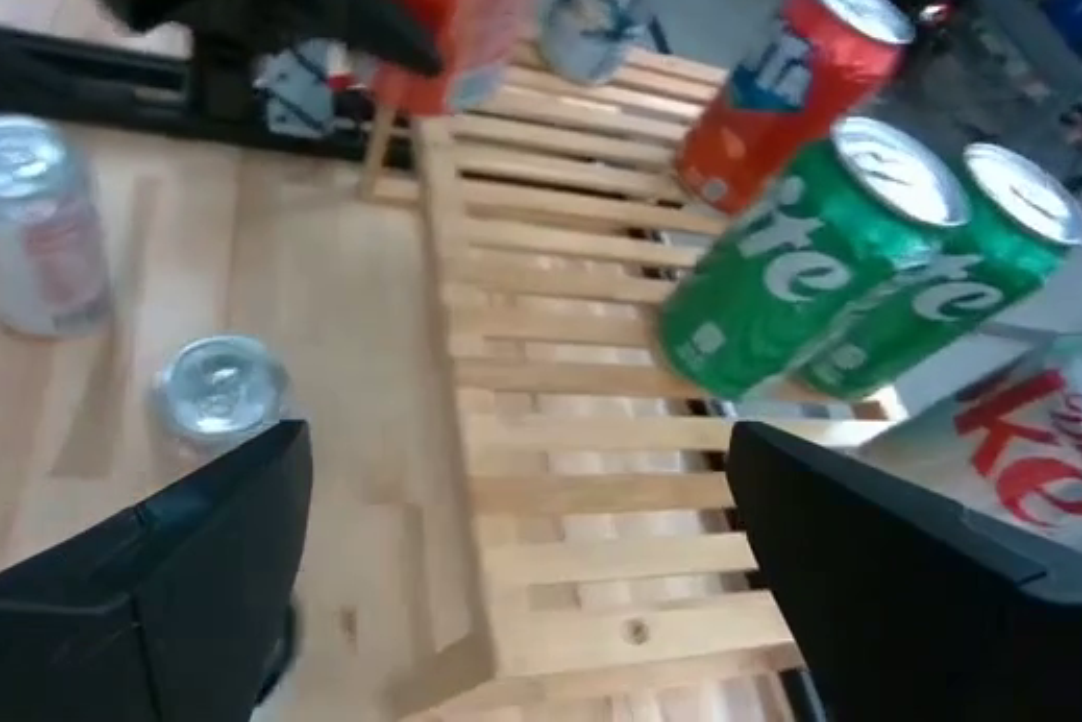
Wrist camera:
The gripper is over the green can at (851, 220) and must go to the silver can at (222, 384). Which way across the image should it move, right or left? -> left
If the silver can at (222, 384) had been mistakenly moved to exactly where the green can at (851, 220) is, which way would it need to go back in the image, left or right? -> left
